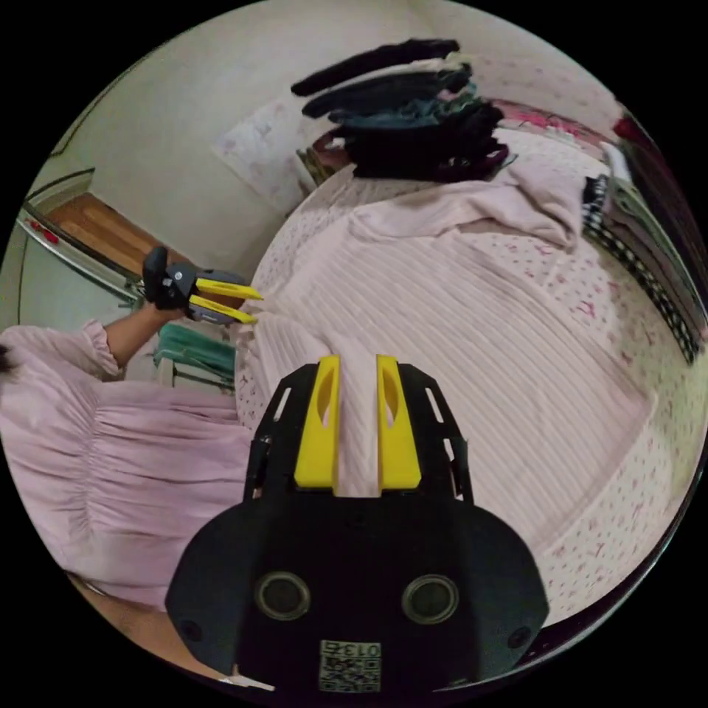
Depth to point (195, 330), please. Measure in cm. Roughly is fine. About 79 cm
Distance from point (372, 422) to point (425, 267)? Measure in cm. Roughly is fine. About 25 cm
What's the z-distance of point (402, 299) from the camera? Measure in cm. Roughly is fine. About 31 cm
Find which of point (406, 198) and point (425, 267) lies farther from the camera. Point (406, 198)
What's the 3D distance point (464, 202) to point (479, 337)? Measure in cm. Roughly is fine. About 26 cm
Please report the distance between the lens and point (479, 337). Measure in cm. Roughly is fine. About 24 cm
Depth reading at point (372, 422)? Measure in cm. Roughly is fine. About 26 cm
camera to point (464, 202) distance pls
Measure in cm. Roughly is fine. About 28 cm
